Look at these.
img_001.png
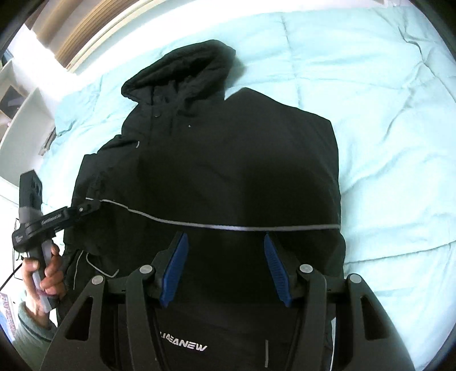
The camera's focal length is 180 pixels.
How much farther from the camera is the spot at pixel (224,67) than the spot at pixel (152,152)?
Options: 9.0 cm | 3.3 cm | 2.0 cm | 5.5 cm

5.5 cm

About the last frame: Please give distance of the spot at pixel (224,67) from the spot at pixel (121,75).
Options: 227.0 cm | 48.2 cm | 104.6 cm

48.2 cm

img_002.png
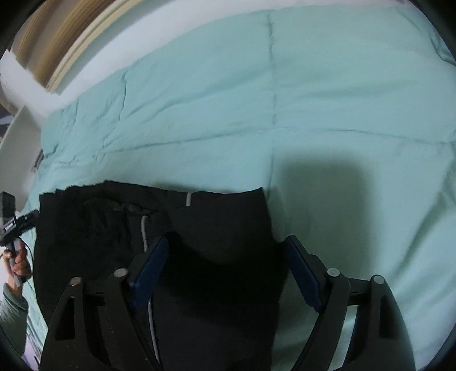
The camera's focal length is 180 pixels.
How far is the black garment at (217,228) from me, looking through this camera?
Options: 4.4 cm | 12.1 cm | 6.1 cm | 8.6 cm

12.1 cm

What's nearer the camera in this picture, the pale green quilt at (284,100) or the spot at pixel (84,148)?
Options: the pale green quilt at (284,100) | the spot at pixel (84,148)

the pale green quilt at (284,100)

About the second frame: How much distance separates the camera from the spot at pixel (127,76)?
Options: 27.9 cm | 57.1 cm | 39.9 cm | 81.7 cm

27.9 cm

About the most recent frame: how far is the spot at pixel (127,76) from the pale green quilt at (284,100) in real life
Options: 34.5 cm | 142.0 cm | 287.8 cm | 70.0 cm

34.5 cm

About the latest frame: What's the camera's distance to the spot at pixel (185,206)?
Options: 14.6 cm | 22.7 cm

14.6 cm

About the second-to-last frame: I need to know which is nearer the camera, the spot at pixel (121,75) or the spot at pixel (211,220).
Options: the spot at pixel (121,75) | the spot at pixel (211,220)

the spot at pixel (211,220)

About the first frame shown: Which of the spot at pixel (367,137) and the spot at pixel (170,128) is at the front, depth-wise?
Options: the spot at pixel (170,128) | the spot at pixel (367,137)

the spot at pixel (367,137)

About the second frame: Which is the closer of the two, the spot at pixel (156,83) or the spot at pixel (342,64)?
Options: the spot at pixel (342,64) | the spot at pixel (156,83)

the spot at pixel (342,64)

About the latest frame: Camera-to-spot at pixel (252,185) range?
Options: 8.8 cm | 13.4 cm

13.4 cm

